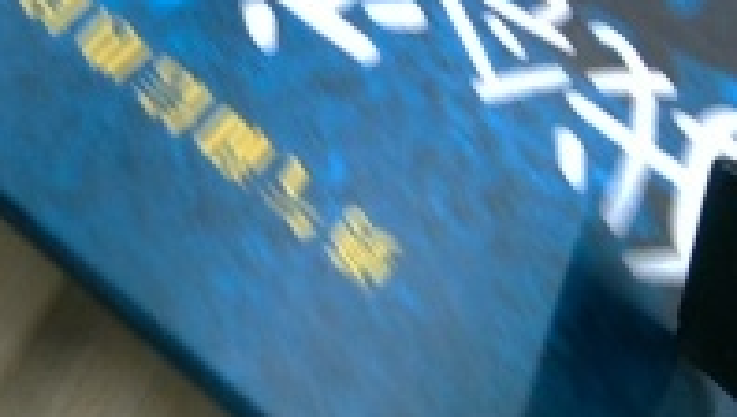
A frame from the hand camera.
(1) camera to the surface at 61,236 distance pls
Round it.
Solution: 8 cm
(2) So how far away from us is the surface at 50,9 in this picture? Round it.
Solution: 9 cm
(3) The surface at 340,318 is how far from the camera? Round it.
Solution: 9 cm
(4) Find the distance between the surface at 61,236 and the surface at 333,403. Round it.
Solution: 3 cm
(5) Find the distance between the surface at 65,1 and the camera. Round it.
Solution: 9 cm
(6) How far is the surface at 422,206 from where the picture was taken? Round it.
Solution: 10 cm
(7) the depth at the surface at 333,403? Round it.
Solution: 9 cm
